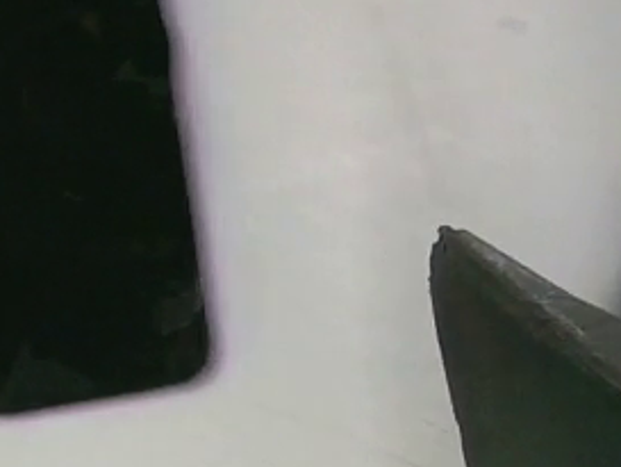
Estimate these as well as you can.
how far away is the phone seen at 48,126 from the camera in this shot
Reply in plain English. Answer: That's 22.4 centimetres.
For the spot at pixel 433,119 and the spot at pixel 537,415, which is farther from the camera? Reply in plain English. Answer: My answer is the spot at pixel 433,119.
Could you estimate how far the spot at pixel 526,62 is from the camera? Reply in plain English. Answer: The camera is 24.7 centimetres from the spot at pixel 526,62.
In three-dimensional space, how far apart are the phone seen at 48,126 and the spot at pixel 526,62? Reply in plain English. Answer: That's roughly 13.1 centimetres.
